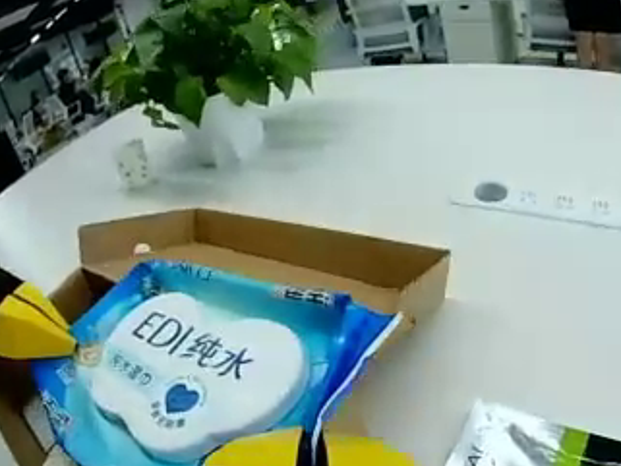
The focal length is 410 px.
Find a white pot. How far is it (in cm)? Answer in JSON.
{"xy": [227, 138], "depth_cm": 67.1}
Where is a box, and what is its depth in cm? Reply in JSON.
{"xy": [395, 277], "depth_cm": 33.3}
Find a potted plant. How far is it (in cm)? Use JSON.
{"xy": [206, 60], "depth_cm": 56.7}
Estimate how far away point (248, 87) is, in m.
0.59
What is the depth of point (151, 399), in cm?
14.5
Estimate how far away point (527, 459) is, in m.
0.20
